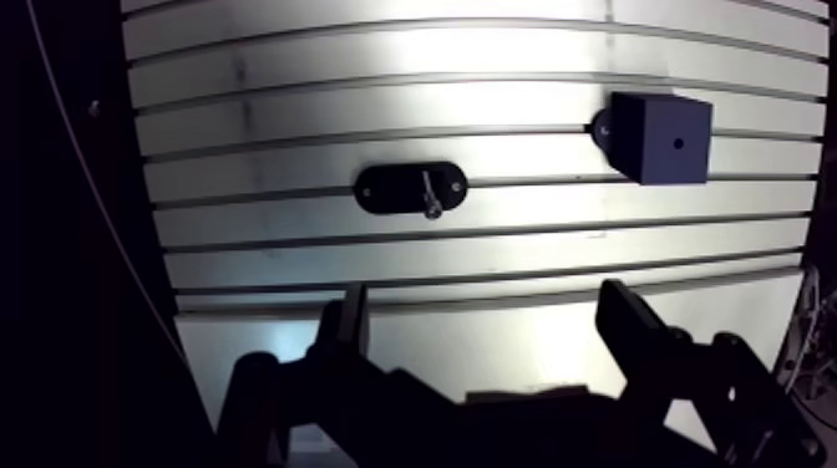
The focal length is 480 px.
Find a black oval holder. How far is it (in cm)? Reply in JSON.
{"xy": [411, 188], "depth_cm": 43.0}
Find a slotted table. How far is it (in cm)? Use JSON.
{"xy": [313, 262], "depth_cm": 47.5}
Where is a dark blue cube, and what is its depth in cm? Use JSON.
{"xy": [660, 136], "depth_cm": 35.6}
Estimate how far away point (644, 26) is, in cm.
38.7
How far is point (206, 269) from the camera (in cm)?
47.8
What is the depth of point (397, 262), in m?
0.475
